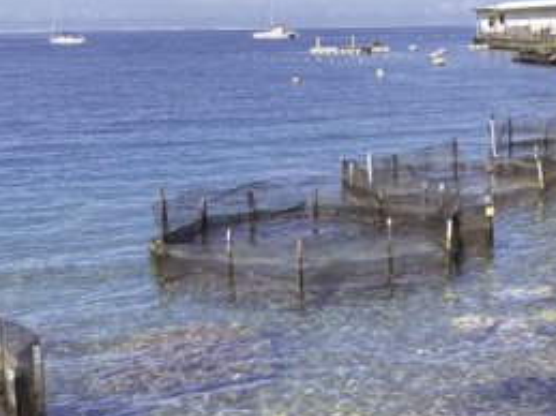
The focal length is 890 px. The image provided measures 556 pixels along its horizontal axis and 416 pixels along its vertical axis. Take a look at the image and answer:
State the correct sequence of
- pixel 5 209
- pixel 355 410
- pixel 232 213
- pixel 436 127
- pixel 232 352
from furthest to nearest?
pixel 436 127, pixel 5 209, pixel 232 213, pixel 232 352, pixel 355 410

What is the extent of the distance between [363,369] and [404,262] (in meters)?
5.22

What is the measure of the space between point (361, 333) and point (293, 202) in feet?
32.8

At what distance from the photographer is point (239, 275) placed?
1989cm

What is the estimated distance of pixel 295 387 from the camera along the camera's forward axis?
14.4 metres

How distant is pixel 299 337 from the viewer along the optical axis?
1680 centimetres

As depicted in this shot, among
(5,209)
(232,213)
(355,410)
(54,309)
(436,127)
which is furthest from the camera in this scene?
(436,127)

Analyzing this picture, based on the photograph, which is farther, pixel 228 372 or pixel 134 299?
pixel 134 299

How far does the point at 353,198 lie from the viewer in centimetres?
2630

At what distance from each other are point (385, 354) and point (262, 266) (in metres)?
4.83

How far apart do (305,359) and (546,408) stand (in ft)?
14.9

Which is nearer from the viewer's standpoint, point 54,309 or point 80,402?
point 80,402

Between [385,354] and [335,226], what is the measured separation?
1014cm

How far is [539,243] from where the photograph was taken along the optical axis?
73.6ft

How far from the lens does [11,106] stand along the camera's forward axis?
231ft

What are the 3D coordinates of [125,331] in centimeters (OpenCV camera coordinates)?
(-298, 245, 1828)

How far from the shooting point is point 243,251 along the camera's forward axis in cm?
2001

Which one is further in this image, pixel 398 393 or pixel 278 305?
pixel 278 305

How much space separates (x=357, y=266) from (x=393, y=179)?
30.1ft

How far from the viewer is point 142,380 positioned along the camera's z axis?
1540 cm

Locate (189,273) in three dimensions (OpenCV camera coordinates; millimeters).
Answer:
(-1974, 1500, 20837)

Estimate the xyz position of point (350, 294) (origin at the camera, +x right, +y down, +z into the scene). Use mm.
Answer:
(1572, 1862, 18966)

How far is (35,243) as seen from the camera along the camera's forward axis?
88.1ft
